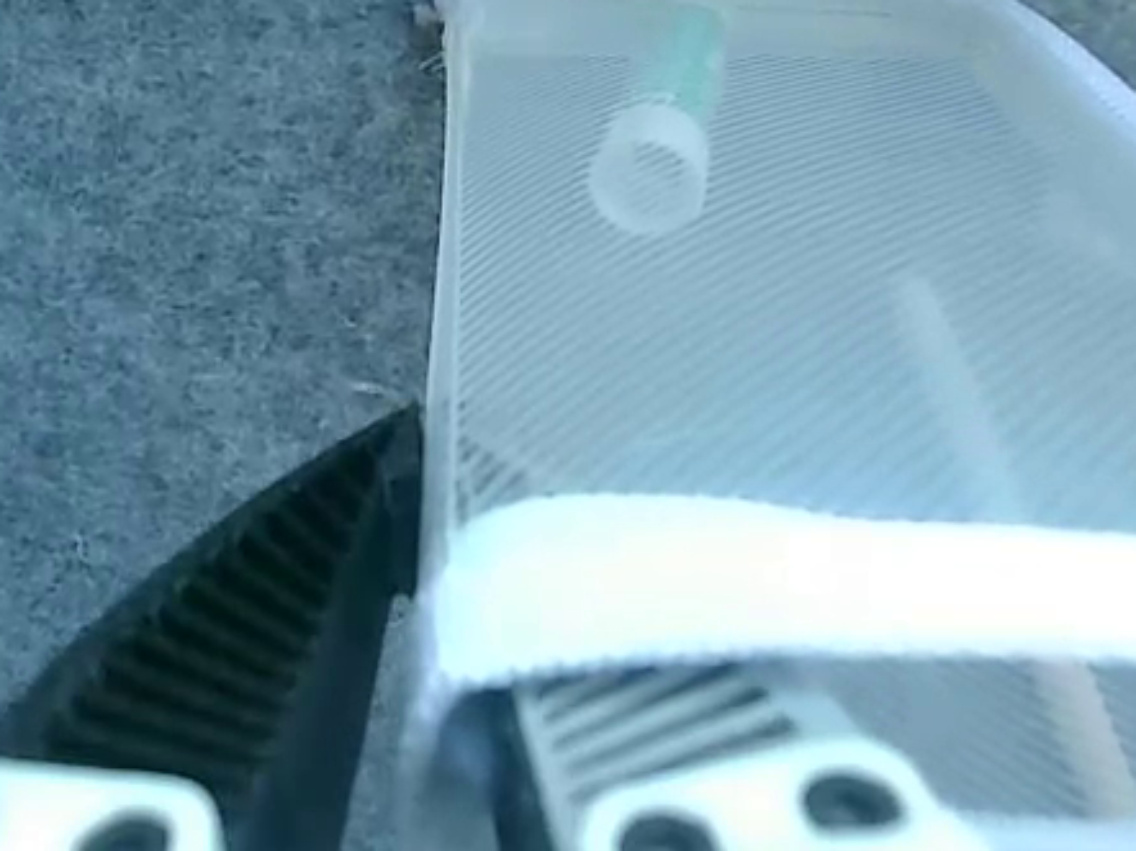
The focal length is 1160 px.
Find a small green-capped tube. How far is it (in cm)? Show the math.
Position in the image: (656, 134)
Edges: (643, 233), (665, 34)
Size in the image = √((665 - 643)² + (233 - 34)²) = 200 px
Physical size ≈ 4.4 cm
Distance = focal length × physical size / size in the image = 1160 × 4.4 / 200 = 25.5 cm
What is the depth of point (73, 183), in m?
0.27
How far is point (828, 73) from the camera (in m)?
0.25
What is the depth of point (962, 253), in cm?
25.1
